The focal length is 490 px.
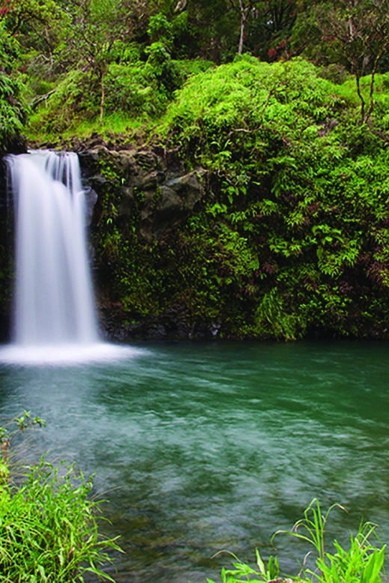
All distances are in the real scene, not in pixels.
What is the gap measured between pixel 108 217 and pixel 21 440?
6848mm

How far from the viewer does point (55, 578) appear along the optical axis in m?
2.53

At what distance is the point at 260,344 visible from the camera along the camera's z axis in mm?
11484

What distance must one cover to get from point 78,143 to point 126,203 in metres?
2.11

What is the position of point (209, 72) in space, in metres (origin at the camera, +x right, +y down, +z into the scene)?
(0.47, -7.04, 15.91)

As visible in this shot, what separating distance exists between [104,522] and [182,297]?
8.60m

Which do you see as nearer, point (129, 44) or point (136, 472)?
point (136, 472)

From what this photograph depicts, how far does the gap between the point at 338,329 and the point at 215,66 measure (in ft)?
34.6

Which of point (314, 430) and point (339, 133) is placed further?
point (339, 133)

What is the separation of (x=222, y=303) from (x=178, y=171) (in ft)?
11.0

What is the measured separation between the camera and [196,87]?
48.3 feet

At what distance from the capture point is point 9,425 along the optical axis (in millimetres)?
5562

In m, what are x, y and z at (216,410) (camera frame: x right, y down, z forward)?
(0.28, 1.52, 6.31)

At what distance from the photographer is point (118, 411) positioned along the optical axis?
247 inches

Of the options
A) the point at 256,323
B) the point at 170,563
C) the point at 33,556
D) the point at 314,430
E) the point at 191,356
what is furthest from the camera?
the point at 256,323

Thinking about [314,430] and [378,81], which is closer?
[314,430]

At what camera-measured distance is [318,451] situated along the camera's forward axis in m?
4.94

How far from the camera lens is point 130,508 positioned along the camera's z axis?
12.2ft

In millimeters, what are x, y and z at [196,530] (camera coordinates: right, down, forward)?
(13, 1649, 3412)

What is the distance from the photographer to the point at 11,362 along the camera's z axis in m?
8.87

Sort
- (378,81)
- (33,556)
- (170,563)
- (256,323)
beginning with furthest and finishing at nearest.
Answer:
(378,81), (256,323), (170,563), (33,556)

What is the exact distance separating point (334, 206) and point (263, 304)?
10.1 ft

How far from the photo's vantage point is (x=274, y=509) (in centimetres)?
374
